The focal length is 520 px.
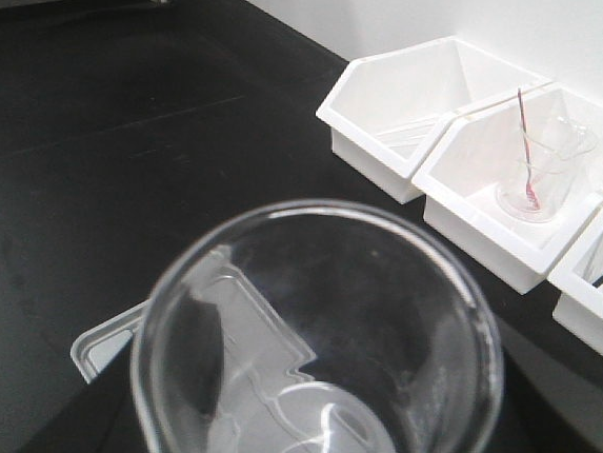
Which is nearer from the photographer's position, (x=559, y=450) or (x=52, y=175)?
(x=559, y=450)

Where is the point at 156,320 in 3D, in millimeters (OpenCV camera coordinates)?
(-25, 16, 94)

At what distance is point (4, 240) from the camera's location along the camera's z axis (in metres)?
0.51

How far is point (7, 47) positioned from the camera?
834 millimetres

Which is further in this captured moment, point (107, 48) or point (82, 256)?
point (107, 48)

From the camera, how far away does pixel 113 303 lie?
0.46 m

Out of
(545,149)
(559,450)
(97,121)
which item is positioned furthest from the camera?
(97,121)

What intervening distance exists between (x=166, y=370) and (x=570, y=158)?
57.0cm

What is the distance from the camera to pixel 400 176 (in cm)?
56.5

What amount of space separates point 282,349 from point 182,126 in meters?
0.62

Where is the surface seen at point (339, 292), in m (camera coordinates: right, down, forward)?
(0.008, 0.014, 0.114)

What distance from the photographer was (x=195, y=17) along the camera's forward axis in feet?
3.32

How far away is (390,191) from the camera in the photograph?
59.4cm

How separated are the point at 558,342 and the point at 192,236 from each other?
0.35 m

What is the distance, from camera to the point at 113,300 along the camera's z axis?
0.46 meters

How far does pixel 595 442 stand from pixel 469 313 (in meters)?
0.03

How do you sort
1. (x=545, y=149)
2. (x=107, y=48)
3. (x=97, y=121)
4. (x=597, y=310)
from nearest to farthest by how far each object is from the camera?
(x=597, y=310) < (x=545, y=149) < (x=97, y=121) < (x=107, y=48)

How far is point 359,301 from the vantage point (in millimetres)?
113

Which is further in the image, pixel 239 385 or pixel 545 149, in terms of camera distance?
pixel 545 149

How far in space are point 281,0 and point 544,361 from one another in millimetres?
1013

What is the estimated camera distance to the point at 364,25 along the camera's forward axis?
84.1cm

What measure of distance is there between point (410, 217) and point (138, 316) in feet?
0.97

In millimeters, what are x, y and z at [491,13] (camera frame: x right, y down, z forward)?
(245, -274, 658)
